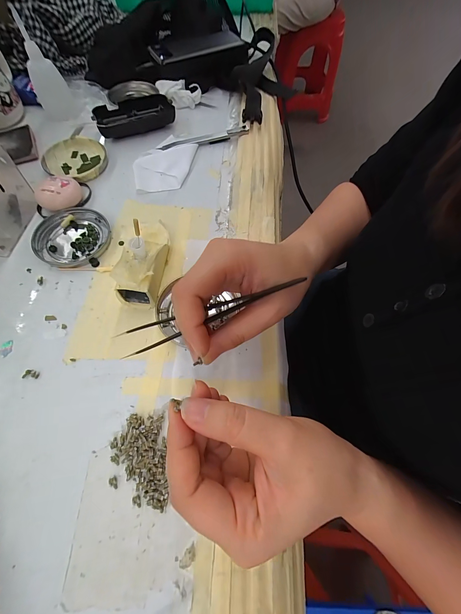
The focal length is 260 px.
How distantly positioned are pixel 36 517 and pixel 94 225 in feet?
0.90

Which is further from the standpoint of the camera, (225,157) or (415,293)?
(225,157)

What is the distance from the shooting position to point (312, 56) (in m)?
1.77

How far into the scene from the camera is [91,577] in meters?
0.18

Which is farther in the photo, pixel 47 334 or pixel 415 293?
pixel 47 334

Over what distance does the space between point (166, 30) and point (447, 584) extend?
2.836 feet

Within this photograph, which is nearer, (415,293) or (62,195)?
(415,293)

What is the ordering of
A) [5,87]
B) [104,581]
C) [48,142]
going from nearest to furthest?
[104,581] → [5,87] → [48,142]

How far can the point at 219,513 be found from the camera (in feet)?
0.41

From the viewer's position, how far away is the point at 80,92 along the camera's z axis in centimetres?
41.1

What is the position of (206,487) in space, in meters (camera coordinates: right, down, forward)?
(-0.012, 0.089, 0.130)

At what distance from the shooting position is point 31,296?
263 millimetres

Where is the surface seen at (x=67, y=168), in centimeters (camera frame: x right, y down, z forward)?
(-21.4, -18.2, 34.5)

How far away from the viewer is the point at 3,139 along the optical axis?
35.8 centimetres

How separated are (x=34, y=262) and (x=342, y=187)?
373 mm

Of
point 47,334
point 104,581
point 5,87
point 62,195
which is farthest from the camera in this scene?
point 5,87

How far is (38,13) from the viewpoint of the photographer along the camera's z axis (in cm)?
37.7

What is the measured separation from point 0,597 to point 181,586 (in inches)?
4.53

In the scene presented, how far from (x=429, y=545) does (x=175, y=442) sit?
184 mm

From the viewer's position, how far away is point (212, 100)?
42.4 cm

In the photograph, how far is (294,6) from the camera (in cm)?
119.1

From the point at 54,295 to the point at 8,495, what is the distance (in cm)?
16.9

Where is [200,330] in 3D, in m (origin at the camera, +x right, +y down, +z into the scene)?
(-0.018, 0.014, 0.158)
